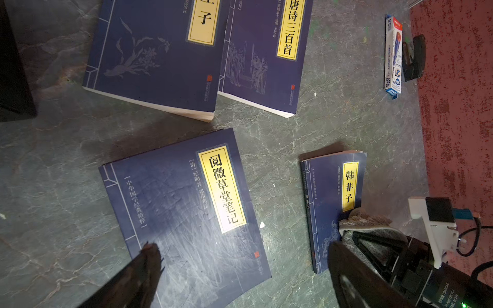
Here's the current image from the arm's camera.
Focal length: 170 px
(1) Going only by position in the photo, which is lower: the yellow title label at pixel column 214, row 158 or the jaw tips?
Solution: the jaw tips
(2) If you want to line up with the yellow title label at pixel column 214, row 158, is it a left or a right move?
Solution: left
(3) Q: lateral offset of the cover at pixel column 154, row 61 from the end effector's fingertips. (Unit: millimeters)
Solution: 99 mm left
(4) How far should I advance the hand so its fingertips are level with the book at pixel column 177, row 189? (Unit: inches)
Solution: 3.1 in
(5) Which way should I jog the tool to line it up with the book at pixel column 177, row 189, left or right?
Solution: left
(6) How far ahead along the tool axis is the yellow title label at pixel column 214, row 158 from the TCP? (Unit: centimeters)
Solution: 9.8 cm
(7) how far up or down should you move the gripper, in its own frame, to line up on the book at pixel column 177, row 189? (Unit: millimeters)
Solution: 23 mm down
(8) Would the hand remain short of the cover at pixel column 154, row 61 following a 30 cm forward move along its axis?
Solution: no
